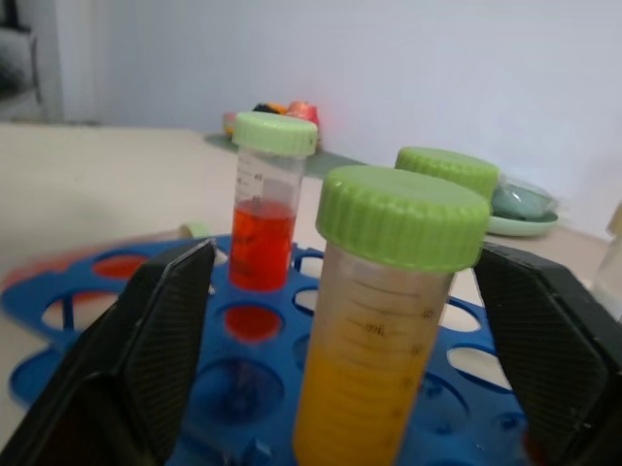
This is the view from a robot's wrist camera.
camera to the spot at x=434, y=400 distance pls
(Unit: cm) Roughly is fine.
12 centimeters
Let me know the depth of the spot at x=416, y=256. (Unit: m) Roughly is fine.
0.07 meters
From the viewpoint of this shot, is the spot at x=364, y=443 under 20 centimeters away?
yes
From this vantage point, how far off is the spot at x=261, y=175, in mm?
154 millimeters
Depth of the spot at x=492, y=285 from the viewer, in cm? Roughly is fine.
9 centimeters
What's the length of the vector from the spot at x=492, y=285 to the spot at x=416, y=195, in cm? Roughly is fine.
3 centimeters
